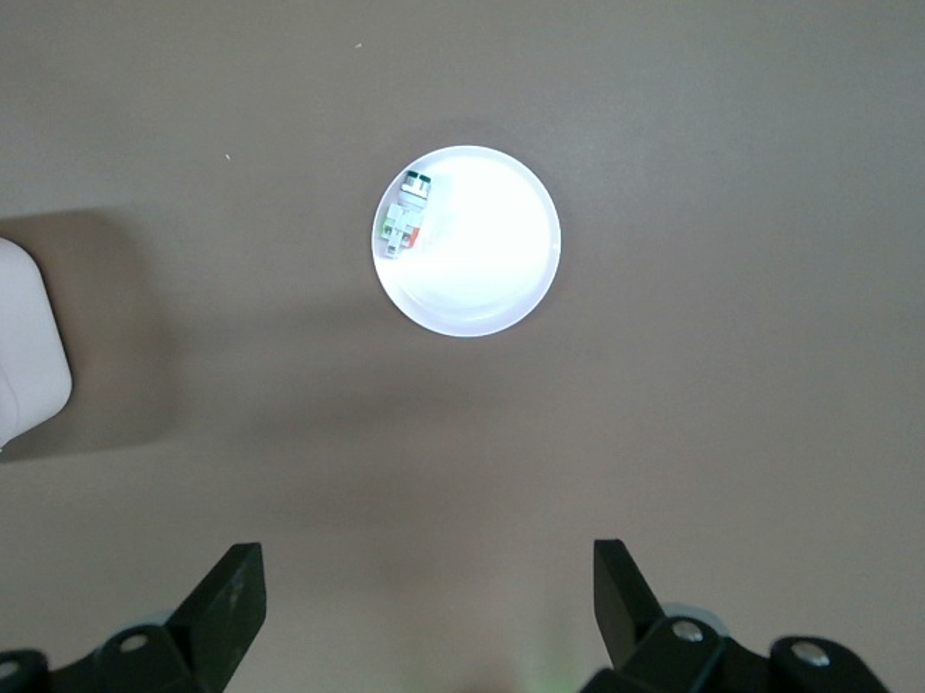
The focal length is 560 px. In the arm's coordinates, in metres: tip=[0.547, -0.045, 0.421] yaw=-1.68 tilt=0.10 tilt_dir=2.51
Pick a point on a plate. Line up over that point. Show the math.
Plate: at (480, 266)
Going straight down, the gripper lands at: (472, 323)
Gap right in the picture: about 0.009 m
Gap up in the picture: about 0.057 m
Picture right, in the arm's axes = (cos(yaw), sin(yaw)) = (cos(-1.68), sin(-1.68)) = (-0.109, -0.994)
Picture up, in the arm's axes = (-sin(yaw), cos(yaw)) = (0.994, -0.109)
Move = gap right * picture right + gap up * picture up = 0.009 * (-0.109, -0.994) + 0.057 * (0.994, -0.109) = (0.056, -0.015) m
Goal = tip + move = (0.547, -0.045) + (0.056, -0.015) = (0.603, -0.060) m
Distance to move = sqrt(0.056^2 + (-0.015)^2) = 0.058 m
Lined up before moving (within 0.02 m)? 0.058 >= 0.02, so no
